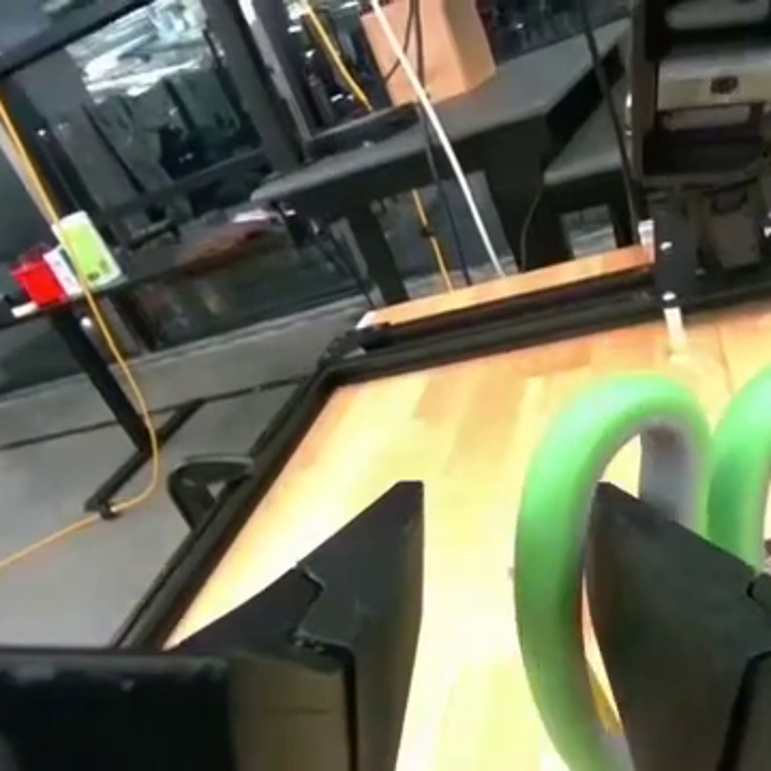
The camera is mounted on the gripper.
Compute the depth of the scissor handles at [692, 504] in camera coordinates. Report lengths in meters. Answer in JSON. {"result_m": 0.100}
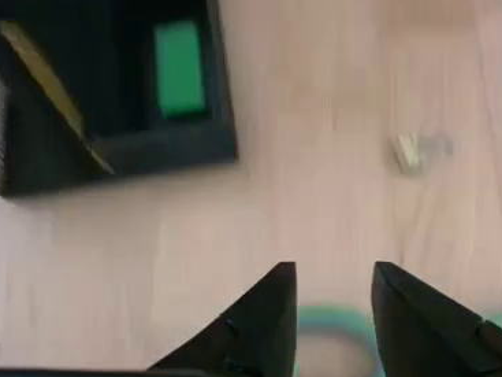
Compute the depth of the tiny scrap in camera coordinates. Report lengths in meters. Answer in JSON. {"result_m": 0.189}
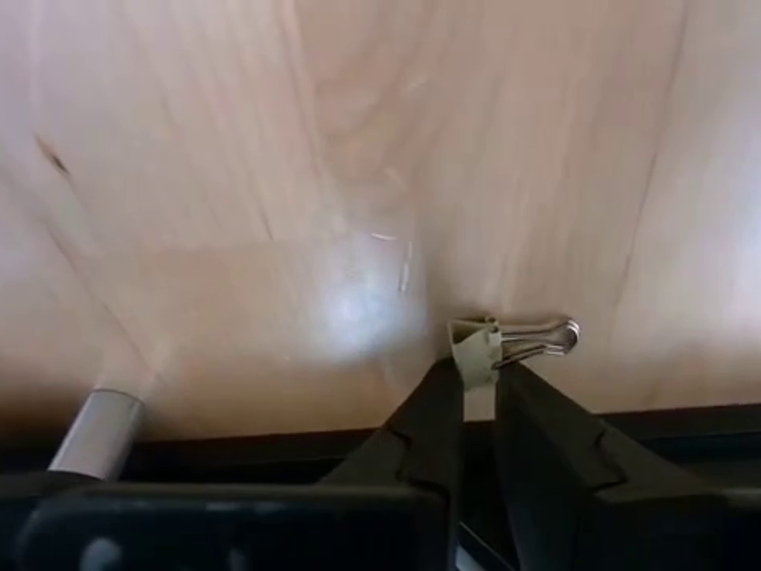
Compute the depth of the small olive binder clip at [479, 340] in camera coordinates. Report lengths in meters. Answer in JSON. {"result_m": 0.097}
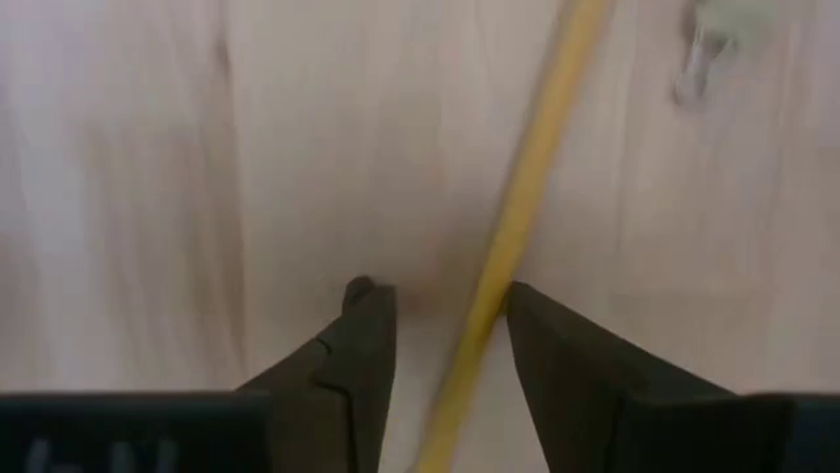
Compute the depth of the yellow pencil at [517, 225] in camera coordinates. Report lengths in meters. Answer in JSON. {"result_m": 0.102}
